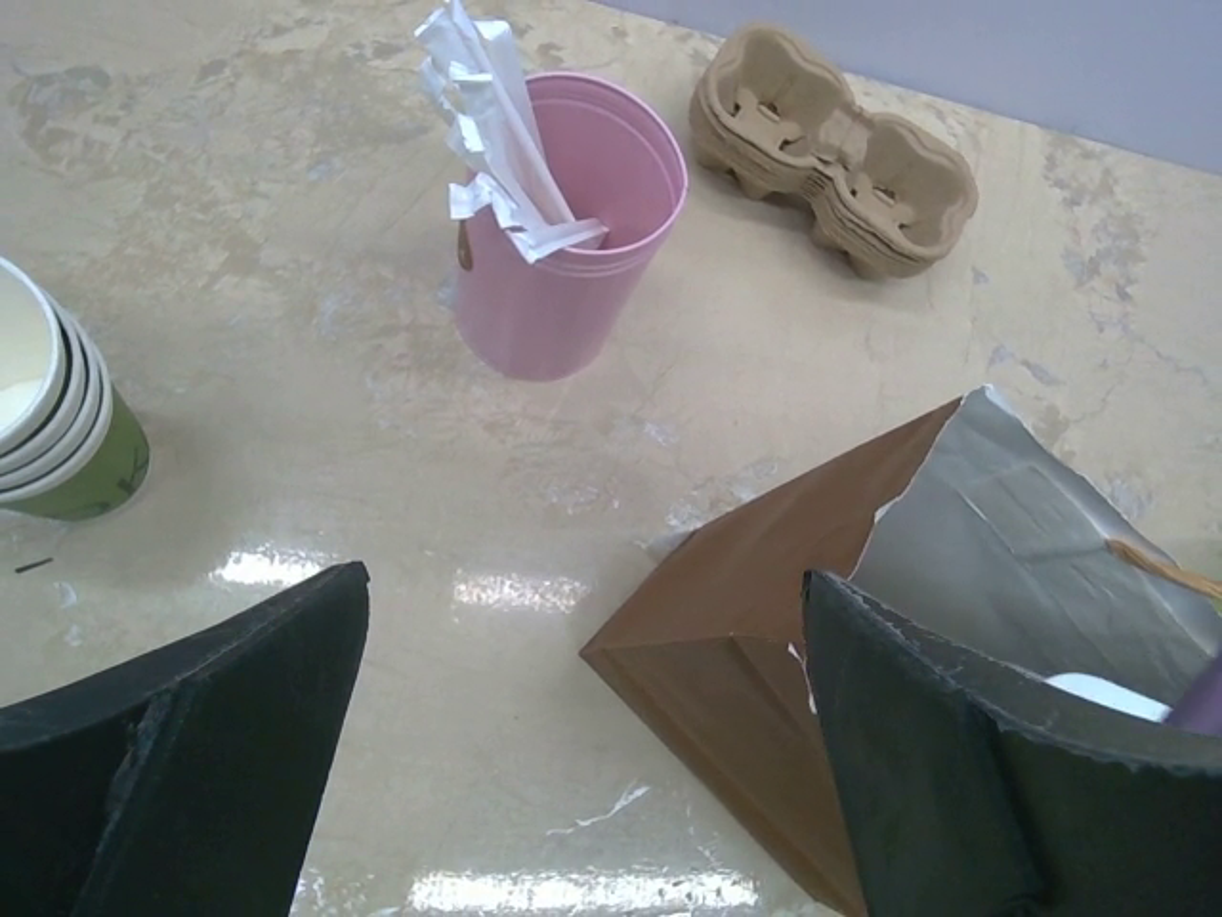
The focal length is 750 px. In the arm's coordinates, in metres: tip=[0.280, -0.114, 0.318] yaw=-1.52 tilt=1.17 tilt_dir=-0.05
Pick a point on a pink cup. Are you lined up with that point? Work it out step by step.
Pink cup: at (537, 319)
Spot straight below the gripper: (471, 667)
Gap right in the picture ~ 0.018 m
Gap up in the picture ~ 0.179 m
Picture right, in the arm's axes = (cos(yaw), sin(yaw)) = (cos(-1.52), sin(-1.52)) = (0.051, -0.999)
Picture up, in the arm's axes = (-sin(yaw), cos(yaw)) = (0.999, 0.051)
Move = gap right * picture right + gap up * picture up = 0.018 * (0.051, -0.999) + 0.179 * (0.999, 0.051) = (0.180, -0.009) m
New position = tip + move = (0.280, -0.114) + (0.180, -0.009) = (0.460, -0.123) m
Distance to move = sqrt(0.180**2 + (-0.009)**2) = 0.180 m
Lined up (within 0.02 m)? 0.180 >= 0.02, so no
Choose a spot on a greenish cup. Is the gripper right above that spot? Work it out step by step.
Greenish cup: at (100, 482)
Spot straight below the gripper: (471, 667)
Gap right in the picture ~ -0.182 m
Gap up in the picture ~ 0.076 m
Picture right, in the arm's axes = (cos(yaw), sin(yaw)) = (cos(-1.52), sin(-1.52)) = (0.051, -0.999)
Picture up, in the arm's axes = (-sin(yaw), cos(yaw)) = (0.999, 0.051)
Move = gap right * picture right + gap up * picture up = -0.182 * (0.051, -0.999) + 0.076 * (0.999, 0.051) = (0.067, 0.186) m
New position = tip + move = (0.280, -0.114) + (0.067, 0.186) = (0.347, 0.072) m
Distance to move = sqrt(0.067**2 + 0.186**2) = 0.198 m
Lined up (within 0.02 m)? 0.198 >= 0.02, so no
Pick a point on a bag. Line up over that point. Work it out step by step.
Bag: at (948, 516)
Spot straight below the gripper: (471, 667)
Gap right in the picture ~ 0.168 m
Gap up in the picture ~ 0.050 m
Picture right, in the arm's axes = (cos(yaw), sin(yaw)) = (cos(-1.52), sin(-1.52)) = (0.051, -0.999)
Picture up, in the arm's axes = (-sin(yaw), cos(yaw)) = (0.999, 0.051)
Move = gap right * picture right + gap up * picture up = 0.168 * (0.051, -0.999) + 0.050 * (0.999, 0.051) = (0.059, -0.165) m
New position = tip + move = (0.280, -0.114) + (0.059, -0.165) = (0.339, -0.279) m
Distance to move = sqrt(0.059**2 + (-0.165)**2) = 0.175 m
Lined up before moving (within 0.02 m)? 0.175 >= 0.02, so no
